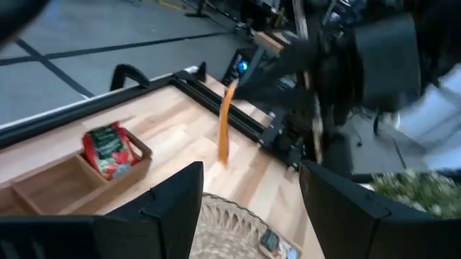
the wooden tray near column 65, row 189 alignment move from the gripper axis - 24.5 centimetres left; 13.2 centimetres down
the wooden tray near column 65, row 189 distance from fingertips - 33.2 centimetres
